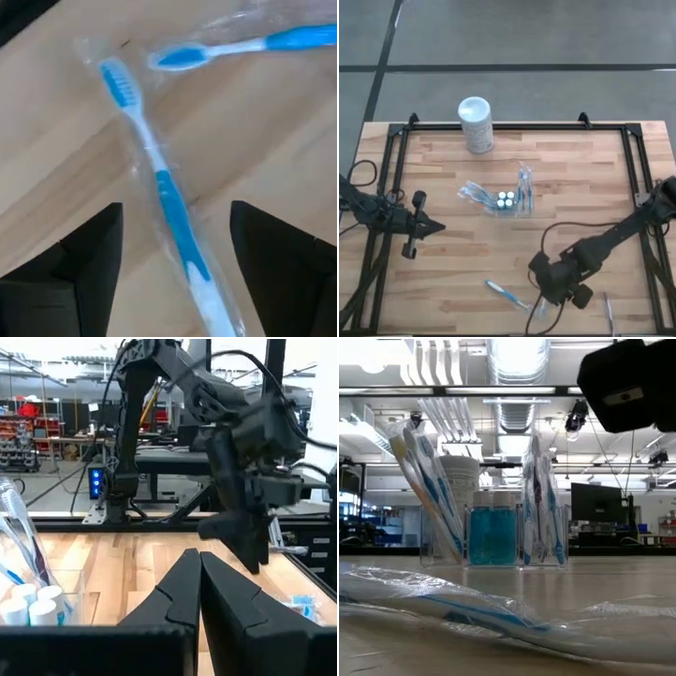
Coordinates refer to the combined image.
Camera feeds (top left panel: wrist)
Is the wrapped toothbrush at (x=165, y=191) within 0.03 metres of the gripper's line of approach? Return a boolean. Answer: true
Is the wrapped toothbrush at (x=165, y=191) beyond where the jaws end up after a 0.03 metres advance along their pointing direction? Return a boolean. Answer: true
